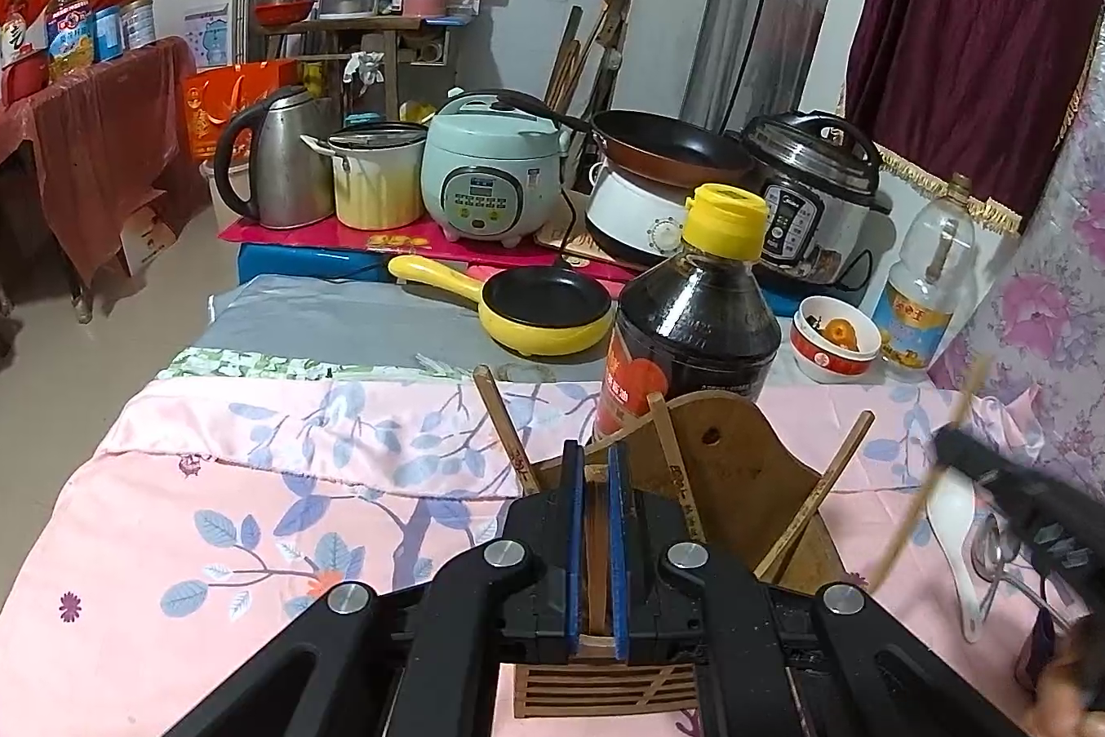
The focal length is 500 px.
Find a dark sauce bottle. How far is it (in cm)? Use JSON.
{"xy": [695, 321], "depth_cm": 20.0}
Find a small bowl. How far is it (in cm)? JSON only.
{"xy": [827, 361], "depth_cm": 54.3}
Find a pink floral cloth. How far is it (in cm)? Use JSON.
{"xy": [228, 498], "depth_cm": 29.2}
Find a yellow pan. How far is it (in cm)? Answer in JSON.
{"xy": [541, 310], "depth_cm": 54.9}
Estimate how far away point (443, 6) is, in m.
1.479
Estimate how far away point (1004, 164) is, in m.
0.462
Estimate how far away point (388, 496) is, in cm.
33.8
